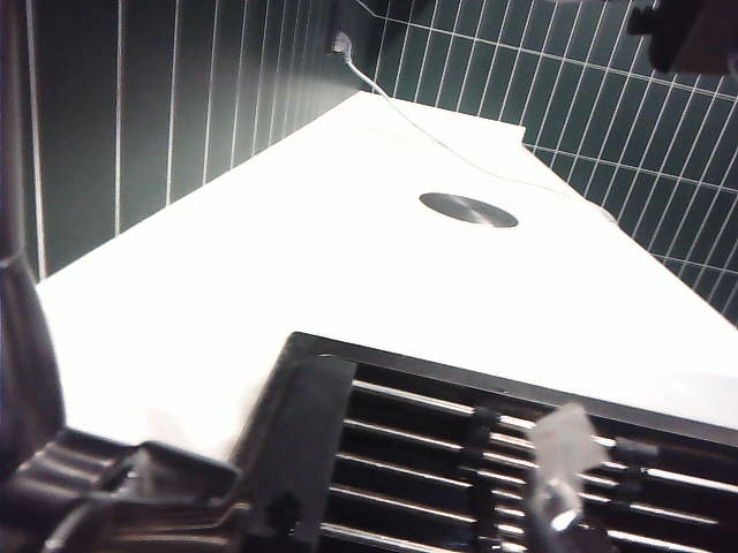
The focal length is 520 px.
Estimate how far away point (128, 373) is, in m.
0.315
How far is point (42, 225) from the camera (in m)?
0.271
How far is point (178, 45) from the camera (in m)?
0.378
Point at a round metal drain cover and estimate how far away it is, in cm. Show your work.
Pixel: (469, 210)
Endpoints: (419, 198), (517, 221)
Apparent size = sqrt((517 - 419)^2 + (221 - 198)^2) = 101 px
Physical size: about 16.3 cm
Depth = focal length * physical size / apparent size = 520 * 16.3 / 101 = 83.9 cm
